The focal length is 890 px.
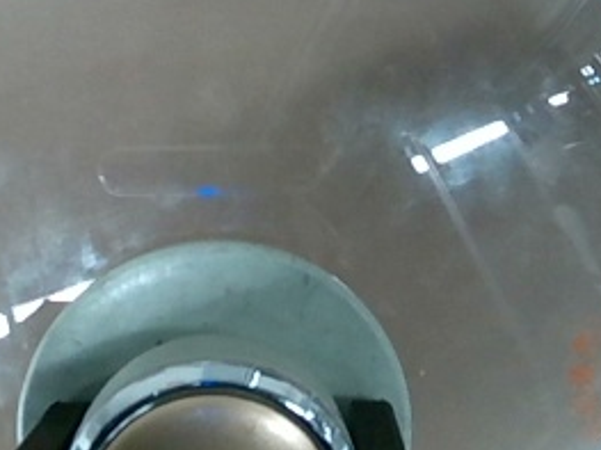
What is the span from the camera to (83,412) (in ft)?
0.508

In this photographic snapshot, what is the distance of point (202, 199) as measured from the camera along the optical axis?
254 millimetres

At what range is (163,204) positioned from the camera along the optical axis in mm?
217

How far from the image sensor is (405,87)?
0.260 meters

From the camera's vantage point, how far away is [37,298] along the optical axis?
215 millimetres

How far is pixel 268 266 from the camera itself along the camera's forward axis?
0.158 m

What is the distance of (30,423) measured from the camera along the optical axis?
0.158m

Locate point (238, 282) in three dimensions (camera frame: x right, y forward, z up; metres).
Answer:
(-0.011, 0.157, -0.010)

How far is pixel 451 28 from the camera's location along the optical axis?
259 mm

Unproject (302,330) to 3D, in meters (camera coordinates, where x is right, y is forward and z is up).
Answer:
(0.000, 0.158, -0.018)

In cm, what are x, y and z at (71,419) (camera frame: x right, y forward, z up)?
(-3.9, 15.4, -3.3)

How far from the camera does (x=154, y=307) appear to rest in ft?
0.511
